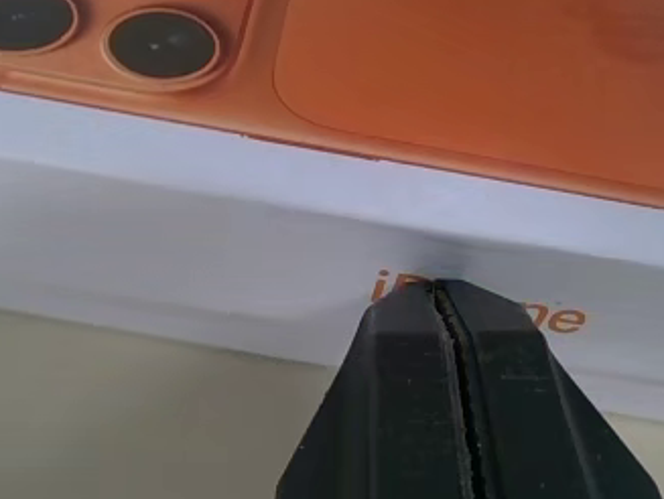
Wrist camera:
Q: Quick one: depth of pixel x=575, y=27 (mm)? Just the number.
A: 114
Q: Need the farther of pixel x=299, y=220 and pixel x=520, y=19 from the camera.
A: pixel x=520, y=19
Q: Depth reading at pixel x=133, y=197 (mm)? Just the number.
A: 90
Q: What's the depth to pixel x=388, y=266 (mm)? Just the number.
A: 96
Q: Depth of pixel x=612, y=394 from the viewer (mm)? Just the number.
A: 118
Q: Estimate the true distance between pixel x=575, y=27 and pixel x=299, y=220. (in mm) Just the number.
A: 54
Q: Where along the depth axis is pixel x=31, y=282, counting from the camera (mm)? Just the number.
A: 111
